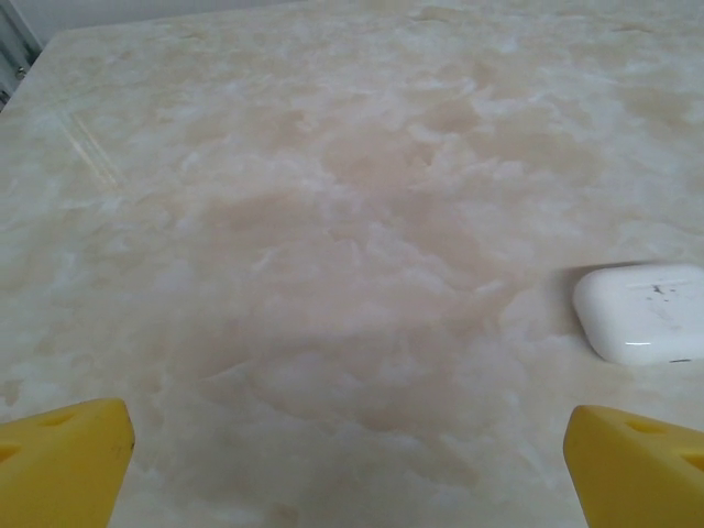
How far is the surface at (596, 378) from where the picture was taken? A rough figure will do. 18 cm
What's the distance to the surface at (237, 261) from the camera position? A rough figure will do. 24 cm
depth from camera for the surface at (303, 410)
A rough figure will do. 19 cm
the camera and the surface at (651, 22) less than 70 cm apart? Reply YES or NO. YES
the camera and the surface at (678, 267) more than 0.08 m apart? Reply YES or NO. YES
